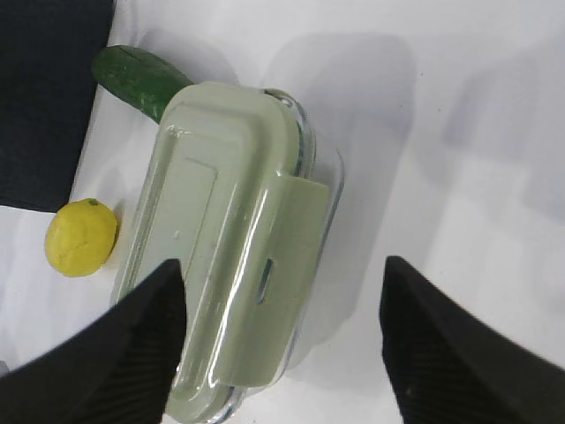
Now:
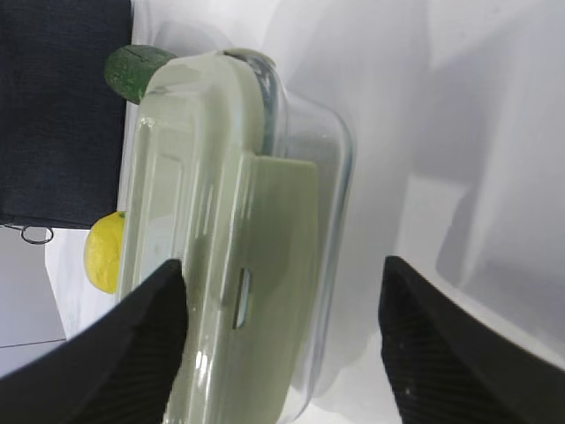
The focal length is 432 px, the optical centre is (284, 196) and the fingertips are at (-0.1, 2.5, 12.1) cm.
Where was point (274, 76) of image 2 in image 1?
[306, 117]
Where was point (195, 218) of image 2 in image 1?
[230, 217]
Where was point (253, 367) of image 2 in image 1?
[262, 333]
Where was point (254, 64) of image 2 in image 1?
[288, 104]
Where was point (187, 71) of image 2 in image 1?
[228, 98]
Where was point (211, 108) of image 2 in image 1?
[255, 134]
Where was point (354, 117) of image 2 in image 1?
[345, 150]
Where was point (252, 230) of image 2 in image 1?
[281, 231]
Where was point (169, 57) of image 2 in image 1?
[171, 68]
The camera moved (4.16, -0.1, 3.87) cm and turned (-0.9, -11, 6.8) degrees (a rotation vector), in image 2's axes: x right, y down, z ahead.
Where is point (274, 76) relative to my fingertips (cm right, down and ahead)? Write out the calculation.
In image 1: (306, 117)
Lens distortion: small
Corrected for the turn = (306, 117) rotated by (0.9, 11, -6.8) degrees = (381, 101)
Parallax in x = 381 - 274 = 107 px
Pixels from centre = 381 - 284 = 97 px
Depth = (focal length * move right - pixels from centre * move ahead) / parallax = (432 * 4.16 - 97 * 3.87) / 107 = (1797.12 - 375.39) / 107 = 1421.73 / 107 = 13.3 cm
Right of the camera = (x - centre x) * depth / focal length = (274 - 284) * 13.3 / 432 = -0.3 cm
Down from the camera = (y - centre y) * depth / focal length = (76 - 196) * 13.3 / 432 = -3.7 cm
Offset = (right, down, depth) - fingertips = (-0.3, -3.7, 13.3) - (-0.1, 2.5, 12.1) = (-0.2, -6.2, 1.2) cm
Would the fingertips close on that exact spot? no
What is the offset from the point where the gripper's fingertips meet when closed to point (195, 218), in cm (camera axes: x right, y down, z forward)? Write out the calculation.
In image 1: (230, 217)
Lens distortion: small
Corrected for the turn = (230, 217) rotated by (0.9, 11, -6.8) degrees = (316, 211)
Parallax in x = 316 - 195 = 121 px
Pixels from centre = 316 - 284 = 32 px
Depth = (focal length * move right - pixels from centre * move ahead) / parallax = (432 * 4.16 - 32 * 3.87) / 121 = (1797.12 - 123.84) / 121 = 1673.28 / 121 = 13.8 cm
Right of the camera = (x - centre x) * depth / focal length = (195 - 284) * 13.8 / 432 = -2.8 cm
Down from the camera = (y - centre y) * depth / focal length = (218 - 196) * 13.8 / 432 = 0.7 cm
Offset = (right, down, depth) - fingertips = (-2.8, 0.7, 13.8) - (-0.1, 2.5, 12.1) = (-2.7, -1.8, 1.7) cm
Would the fingertips close on that exact spot? no
